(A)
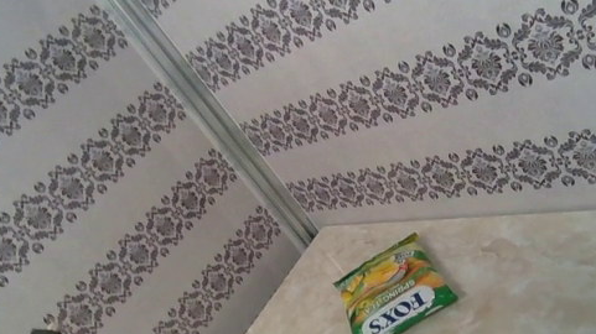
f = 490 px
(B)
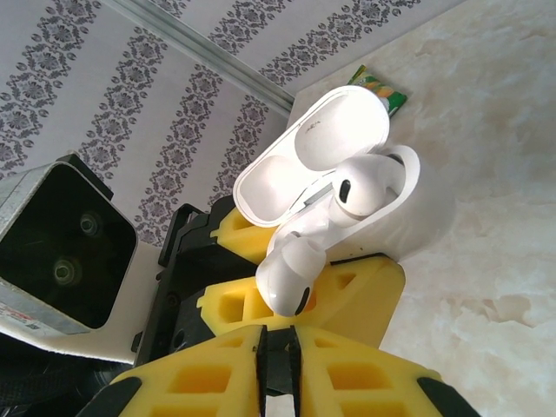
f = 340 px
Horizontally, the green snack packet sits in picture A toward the right.
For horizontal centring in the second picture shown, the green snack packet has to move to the left.
